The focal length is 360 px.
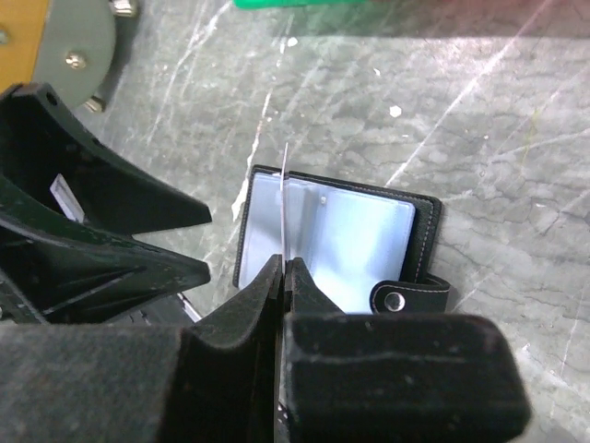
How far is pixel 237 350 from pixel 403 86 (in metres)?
0.205

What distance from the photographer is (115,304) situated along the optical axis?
17.7cm

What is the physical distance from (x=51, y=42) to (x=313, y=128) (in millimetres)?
379

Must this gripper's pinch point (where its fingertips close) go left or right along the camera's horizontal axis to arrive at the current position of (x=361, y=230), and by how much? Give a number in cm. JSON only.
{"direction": "right", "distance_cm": 3.9}

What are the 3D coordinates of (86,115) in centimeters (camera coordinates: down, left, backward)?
(-17.1, 35.8, -59.5)

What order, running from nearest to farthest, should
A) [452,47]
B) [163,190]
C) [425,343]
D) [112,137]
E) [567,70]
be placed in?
[425,343], [567,70], [452,47], [163,190], [112,137]

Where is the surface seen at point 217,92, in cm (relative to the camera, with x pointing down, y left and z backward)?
(-11.9, 8.0, -34.2)

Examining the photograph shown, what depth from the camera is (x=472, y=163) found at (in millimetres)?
185

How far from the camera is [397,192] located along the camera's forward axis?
0.686 ft

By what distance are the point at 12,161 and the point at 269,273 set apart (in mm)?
149

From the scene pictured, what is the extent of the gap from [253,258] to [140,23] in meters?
0.374

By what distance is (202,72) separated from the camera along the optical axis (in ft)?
1.179

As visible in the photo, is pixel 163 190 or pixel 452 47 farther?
pixel 163 190

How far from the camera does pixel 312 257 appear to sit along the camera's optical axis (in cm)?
24.7

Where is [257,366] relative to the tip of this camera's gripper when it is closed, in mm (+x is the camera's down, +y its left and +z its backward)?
(6, 4, 93)

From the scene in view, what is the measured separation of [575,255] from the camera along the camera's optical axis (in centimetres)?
15.5

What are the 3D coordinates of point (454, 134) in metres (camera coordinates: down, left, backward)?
(-0.045, -0.081, -0.192)

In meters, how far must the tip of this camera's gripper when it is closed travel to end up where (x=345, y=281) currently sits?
0.089

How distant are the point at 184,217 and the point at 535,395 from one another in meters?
0.205

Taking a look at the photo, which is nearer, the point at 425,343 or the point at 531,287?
the point at 425,343

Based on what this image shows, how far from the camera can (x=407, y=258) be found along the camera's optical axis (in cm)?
20.0

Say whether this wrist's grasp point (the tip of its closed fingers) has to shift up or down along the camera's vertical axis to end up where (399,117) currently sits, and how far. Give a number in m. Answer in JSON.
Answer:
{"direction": "up", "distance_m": 0.077}

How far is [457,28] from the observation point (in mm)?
192

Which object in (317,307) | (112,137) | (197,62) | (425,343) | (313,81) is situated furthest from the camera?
(112,137)

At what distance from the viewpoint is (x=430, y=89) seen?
0.201 m

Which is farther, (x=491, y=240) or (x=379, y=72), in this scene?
(x=379, y=72)

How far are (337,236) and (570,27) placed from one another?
0.508ft
